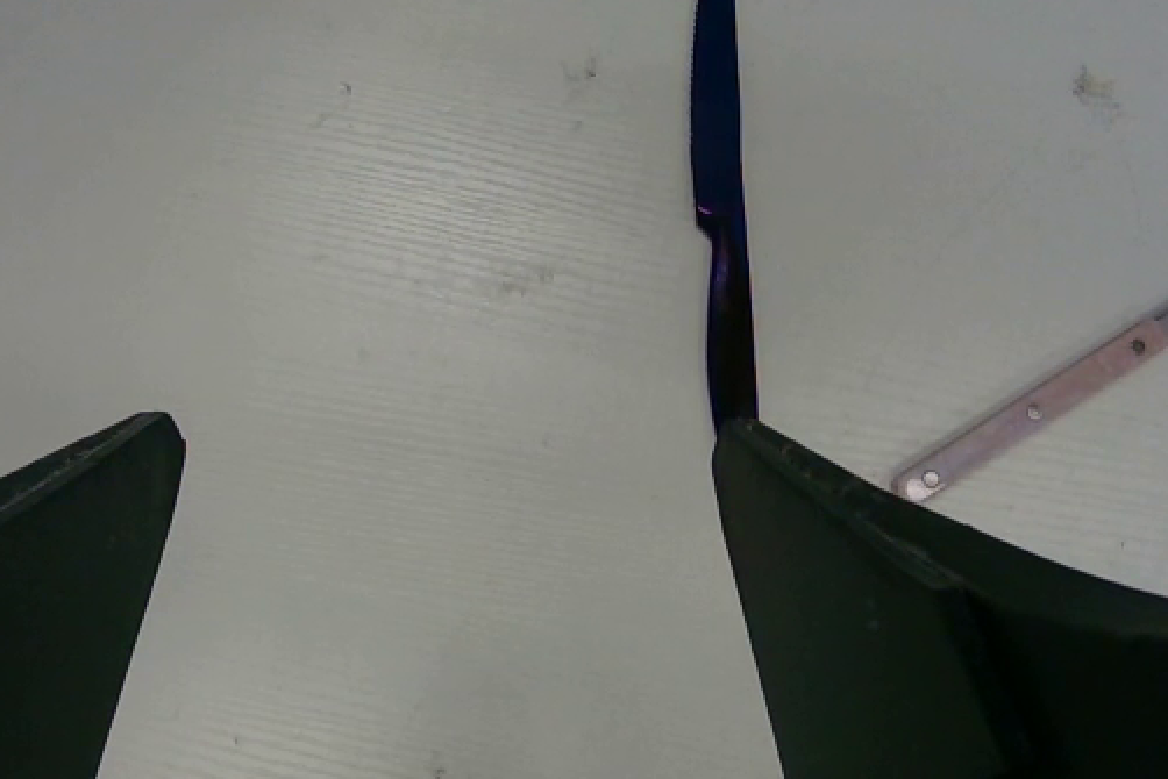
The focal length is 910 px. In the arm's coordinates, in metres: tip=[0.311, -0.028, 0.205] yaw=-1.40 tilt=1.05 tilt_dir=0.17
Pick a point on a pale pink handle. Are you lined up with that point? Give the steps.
Pale pink handle: pixel (1131, 347)
Spot straight below the gripper: (471, 463)
Error right in the image ≈ 0.244 m
Error up in the image ≈ 0.041 m
Image right, in the arm's axes = (cos(yaw), sin(yaw)) = (cos(-1.40), sin(-1.40)) = (0.170, -0.985)
Image up, in the arm's axes = (-sin(yaw), cos(yaw)) = (0.985, 0.170)
Move = error right × image right + error up × image up = 0.244 × (0.170, -0.985) + 0.041 × (0.985, 0.170) = (0.082, -0.233) m
Target = tip + move = (0.311, -0.028) + (0.082, -0.233) = (0.393, -0.261) m
Length of the move = √(0.082² + (-0.233)²) = 0.247 m
Lined up (within 0.02 m)? 0.247 ≥ 0.02, so no
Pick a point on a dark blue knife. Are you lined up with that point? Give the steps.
Dark blue knife: pixel (713, 68)
Spot straight below the gripper: (471, 463)
Error right in the image ≈ 0.093 m
Error up in the image ≈ 0.150 m
Image right, in the arm's axes = (cos(yaw), sin(yaw)) = (cos(-1.40), sin(-1.40)) = (0.170, -0.985)
Image up, in the arm's axes = (-sin(yaw), cos(yaw)) = (0.985, 0.170)
Move = error right × image right + error up × image up = 0.093 × (0.170, -0.985) + 0.150 × (0.985, 0.170) = (0.164, -0.066) m
Target = tip + move = (0.311, -0.028) + (0.164, -0.066) = (0.475, -0.094) m
Length of the move = √(0.164² + (-0.066)²) = 0.177 m
Lined up (within 0.02 m)? 0.177 ≥ 0.02, so no
